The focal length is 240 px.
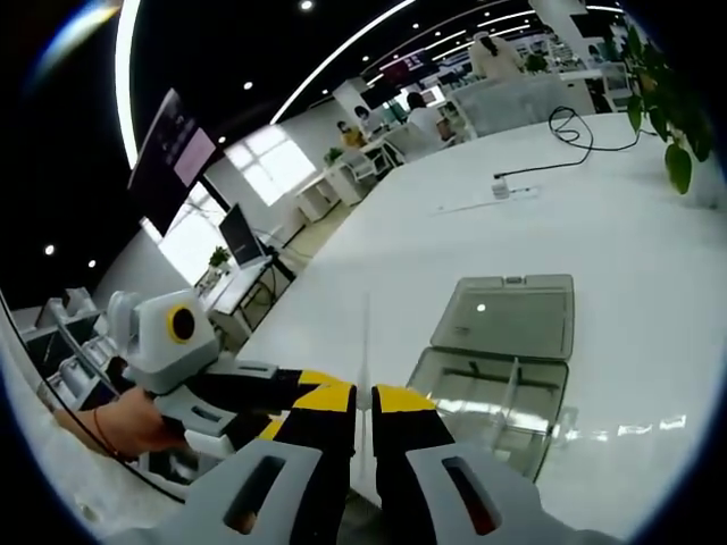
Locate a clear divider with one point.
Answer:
(366, 342)

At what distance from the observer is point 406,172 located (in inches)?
41.36

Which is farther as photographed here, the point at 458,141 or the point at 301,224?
the point at 301,224

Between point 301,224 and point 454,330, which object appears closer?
point 454,330

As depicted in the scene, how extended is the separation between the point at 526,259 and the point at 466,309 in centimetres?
13.6

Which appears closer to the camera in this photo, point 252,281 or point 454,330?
point 454,330

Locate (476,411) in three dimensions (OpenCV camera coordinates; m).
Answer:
(0.120, 0.144, 0.208)

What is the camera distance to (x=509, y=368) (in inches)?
7.99

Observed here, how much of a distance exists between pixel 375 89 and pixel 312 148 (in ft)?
9.261

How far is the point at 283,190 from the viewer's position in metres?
4.946

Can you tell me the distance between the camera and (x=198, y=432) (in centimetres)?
9.0

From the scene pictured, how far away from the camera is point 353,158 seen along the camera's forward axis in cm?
344.8

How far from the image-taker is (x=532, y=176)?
17.22 inches

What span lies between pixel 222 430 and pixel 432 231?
53.3 centimetres

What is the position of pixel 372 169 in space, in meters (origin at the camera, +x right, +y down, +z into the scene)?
(0.113, -1.634, 3.395)

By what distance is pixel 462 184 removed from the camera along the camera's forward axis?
61.4 centimetres

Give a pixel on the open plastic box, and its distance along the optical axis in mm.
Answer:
(500, 362), 206 mm

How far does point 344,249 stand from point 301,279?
0.596ft

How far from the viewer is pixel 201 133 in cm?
53.8
